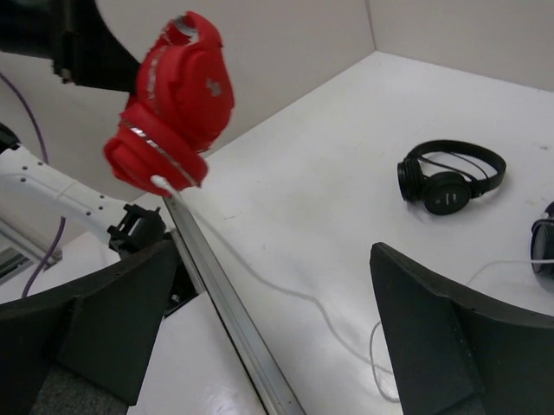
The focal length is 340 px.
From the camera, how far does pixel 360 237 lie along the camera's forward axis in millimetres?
558

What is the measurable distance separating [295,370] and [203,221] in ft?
1.240

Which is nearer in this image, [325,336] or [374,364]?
[374,364]

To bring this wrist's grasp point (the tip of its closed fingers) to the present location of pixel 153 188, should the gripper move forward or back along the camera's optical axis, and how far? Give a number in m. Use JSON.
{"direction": "forward", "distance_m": 0.126}

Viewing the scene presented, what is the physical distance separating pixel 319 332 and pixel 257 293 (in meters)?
0.127

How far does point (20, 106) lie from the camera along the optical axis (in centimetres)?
65.1

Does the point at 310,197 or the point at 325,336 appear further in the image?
the point at 310,197

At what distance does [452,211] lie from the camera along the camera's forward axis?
52.2 cm

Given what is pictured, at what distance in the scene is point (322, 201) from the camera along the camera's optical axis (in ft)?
2.110

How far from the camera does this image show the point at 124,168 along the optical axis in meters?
0.272

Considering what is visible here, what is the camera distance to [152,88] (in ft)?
0.854

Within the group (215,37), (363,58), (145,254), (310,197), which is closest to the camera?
(145,254)

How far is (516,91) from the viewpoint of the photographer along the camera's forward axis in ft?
2.204

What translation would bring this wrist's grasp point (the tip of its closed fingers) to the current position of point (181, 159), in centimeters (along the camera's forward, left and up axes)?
(12.3, 7.7, 5.6)

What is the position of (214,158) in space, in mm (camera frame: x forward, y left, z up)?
(881, 182, 120)

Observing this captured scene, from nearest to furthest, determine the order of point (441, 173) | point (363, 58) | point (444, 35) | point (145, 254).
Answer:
point (145, 254), point (441, 173), point (444, 35), point (363, 58)

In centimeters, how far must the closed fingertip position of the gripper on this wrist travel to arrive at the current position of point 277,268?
43.2

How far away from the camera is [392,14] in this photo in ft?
2.818

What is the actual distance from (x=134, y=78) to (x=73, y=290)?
0.355 metres

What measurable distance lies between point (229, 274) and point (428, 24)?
0.720m

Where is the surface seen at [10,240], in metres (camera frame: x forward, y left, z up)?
(0.724, 0.591, -0.077)

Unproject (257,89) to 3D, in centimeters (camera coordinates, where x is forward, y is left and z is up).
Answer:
(88.0, 7.0, 30.0)

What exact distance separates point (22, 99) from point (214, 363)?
1.991 ft

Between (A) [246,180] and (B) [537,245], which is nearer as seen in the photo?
(B) [537,245]

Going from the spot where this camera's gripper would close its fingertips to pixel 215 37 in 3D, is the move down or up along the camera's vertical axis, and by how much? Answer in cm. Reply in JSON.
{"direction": "up", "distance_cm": 17.0}

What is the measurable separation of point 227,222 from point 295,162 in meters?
0.200

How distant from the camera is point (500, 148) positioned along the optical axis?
23.02 inches
